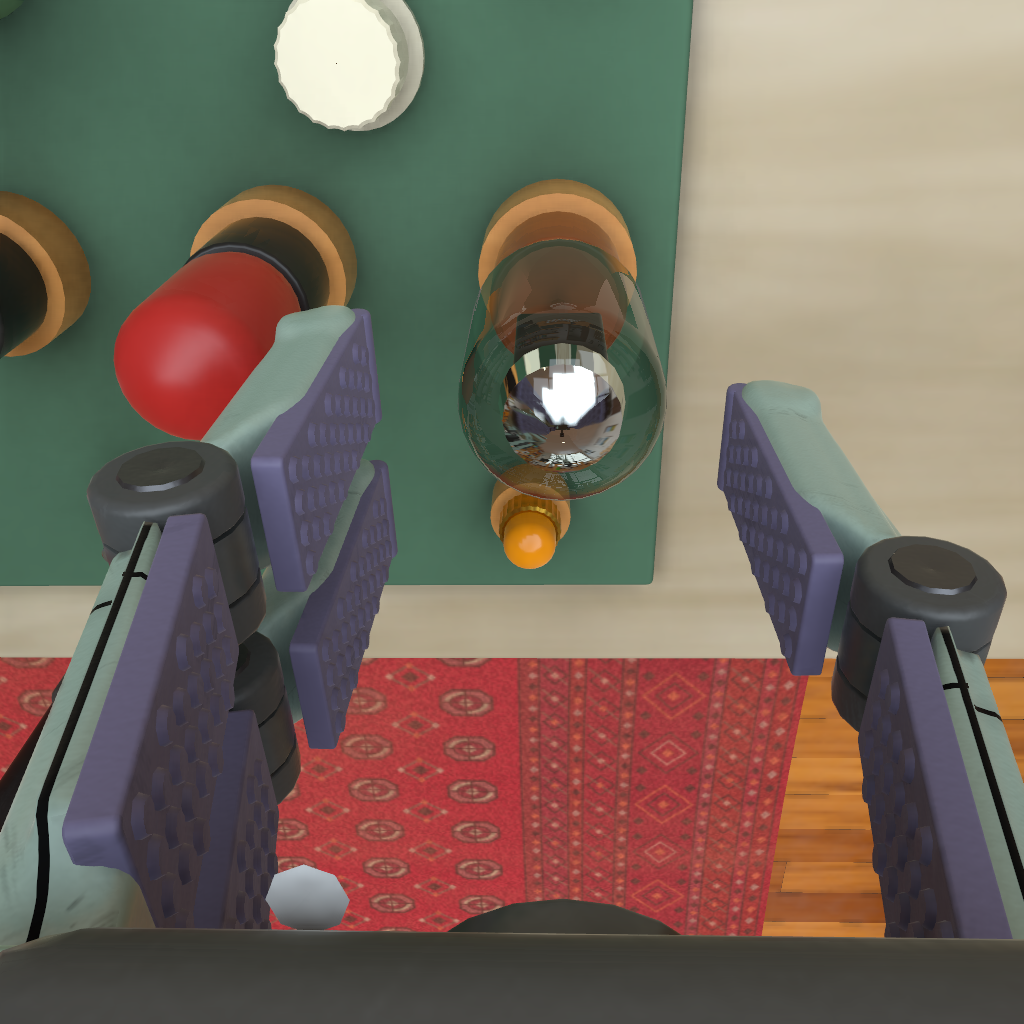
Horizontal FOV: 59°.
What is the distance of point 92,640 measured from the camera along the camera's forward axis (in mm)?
77

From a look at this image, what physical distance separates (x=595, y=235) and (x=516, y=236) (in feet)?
0.06

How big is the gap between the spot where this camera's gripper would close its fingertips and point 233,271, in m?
0.10

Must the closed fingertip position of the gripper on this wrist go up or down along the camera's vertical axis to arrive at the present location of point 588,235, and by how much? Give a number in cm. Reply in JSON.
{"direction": "up", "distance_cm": 6.0}

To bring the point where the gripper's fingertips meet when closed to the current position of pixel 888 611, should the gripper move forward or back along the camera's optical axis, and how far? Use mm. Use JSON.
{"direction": "back", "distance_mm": 39}

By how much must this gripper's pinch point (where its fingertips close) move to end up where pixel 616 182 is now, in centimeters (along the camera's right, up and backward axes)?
(2.1, 8.1, -10.0)

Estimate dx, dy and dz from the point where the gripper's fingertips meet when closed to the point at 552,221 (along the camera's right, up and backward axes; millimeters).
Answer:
(4, 65, -80)

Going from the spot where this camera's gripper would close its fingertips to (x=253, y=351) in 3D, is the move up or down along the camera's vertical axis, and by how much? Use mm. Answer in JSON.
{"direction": "up", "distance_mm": 28}

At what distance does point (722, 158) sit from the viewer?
0.24 metres

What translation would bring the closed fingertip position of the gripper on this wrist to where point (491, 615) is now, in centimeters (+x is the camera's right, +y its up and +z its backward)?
(-1.3, -4.0, -18.5)

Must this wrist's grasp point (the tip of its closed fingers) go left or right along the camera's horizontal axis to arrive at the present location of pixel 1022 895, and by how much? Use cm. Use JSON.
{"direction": "right", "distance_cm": 3.1}

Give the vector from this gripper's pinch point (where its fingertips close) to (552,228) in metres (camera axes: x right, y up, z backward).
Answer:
(0.003, 0.062, -0.074)

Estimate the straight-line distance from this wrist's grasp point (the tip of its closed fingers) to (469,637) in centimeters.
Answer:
19.8

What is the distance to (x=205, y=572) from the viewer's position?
85 mm

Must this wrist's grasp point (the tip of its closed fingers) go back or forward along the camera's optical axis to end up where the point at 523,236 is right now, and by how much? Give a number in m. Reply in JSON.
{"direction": "forward", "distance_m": 0.077}

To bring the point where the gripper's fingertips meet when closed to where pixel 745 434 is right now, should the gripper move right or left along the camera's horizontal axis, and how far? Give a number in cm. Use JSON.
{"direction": "right", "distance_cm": 2.8}

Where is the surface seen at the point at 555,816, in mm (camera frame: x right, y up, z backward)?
(75, -523, -1556)

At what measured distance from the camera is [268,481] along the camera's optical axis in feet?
0.32
